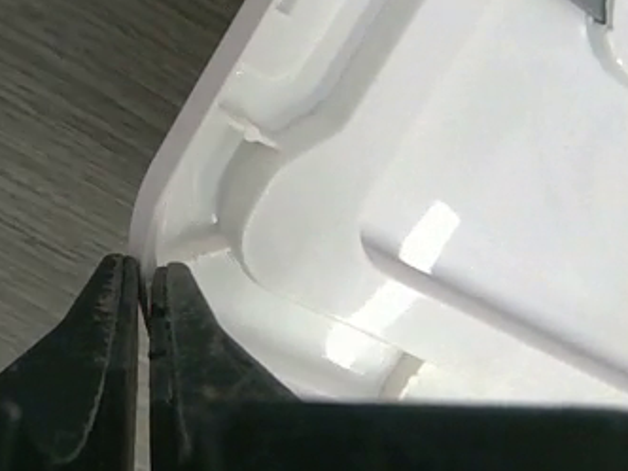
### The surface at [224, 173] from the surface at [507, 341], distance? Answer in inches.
3.2 in

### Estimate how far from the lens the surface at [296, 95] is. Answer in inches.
6.1 in

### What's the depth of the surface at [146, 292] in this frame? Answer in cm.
13.0 cm

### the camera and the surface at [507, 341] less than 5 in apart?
No

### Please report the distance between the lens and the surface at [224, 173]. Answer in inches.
6.1 in

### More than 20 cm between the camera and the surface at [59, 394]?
No

